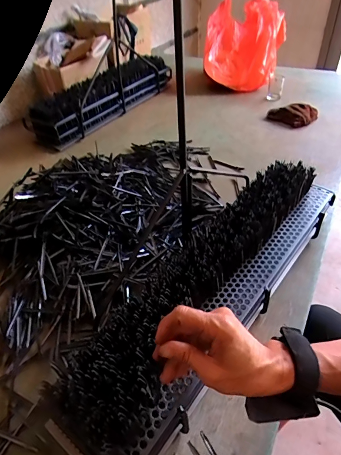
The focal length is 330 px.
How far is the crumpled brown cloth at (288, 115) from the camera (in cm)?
102.9
